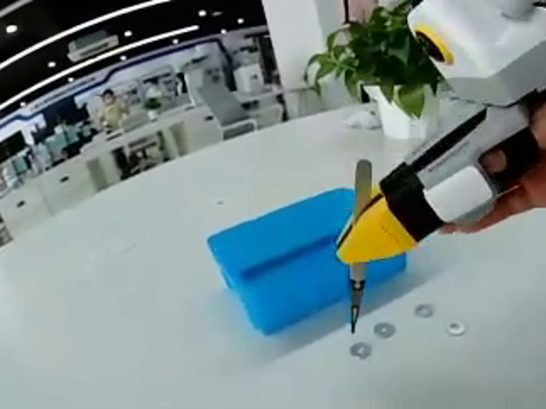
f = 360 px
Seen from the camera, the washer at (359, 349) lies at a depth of 24.7 centimetres.
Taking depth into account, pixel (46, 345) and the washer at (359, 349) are 36.3 centimetres apart.
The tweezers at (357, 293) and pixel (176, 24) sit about 520.5 centimetres from each other.
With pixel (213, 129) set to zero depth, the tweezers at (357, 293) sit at -237.3 centimetres.
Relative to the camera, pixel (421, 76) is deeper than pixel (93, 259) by 9.4 centimetres.
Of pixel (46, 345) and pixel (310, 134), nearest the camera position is pixel (46, 345).
